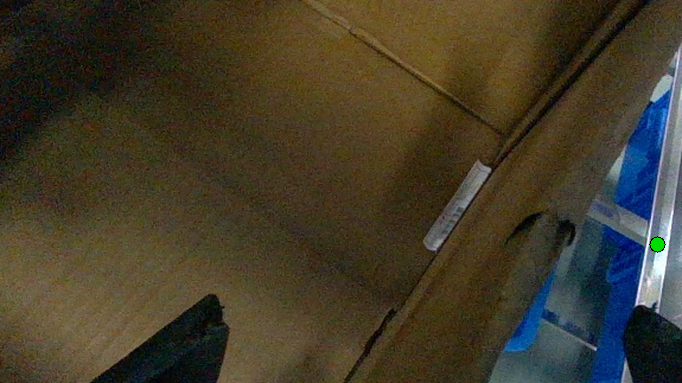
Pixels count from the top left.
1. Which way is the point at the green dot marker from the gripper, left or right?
right
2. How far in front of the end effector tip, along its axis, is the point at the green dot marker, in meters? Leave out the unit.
0.255
